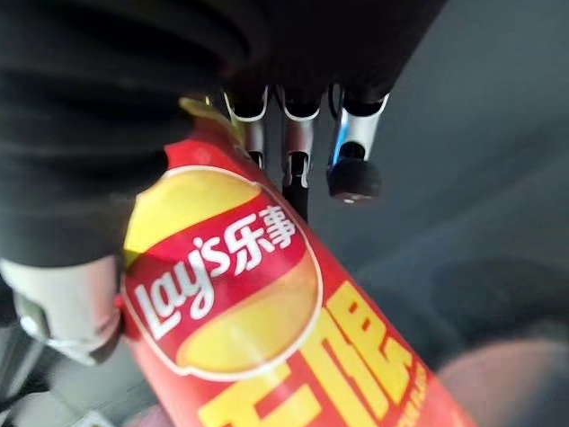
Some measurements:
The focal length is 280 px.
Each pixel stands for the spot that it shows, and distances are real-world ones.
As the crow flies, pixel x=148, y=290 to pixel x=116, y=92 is 4.8 cm.
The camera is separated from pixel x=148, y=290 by 7.2 cm.
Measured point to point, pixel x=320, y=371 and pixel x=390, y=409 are 1.9 cm apart.
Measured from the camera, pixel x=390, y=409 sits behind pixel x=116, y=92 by 2.3 cm.
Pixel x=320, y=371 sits 6.7 cm from the camera.
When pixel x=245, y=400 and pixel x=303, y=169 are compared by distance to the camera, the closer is pixel x=245, y=400.
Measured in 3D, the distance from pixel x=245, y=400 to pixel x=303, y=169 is 11.8 cm.
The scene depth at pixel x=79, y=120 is 4.4 cm.
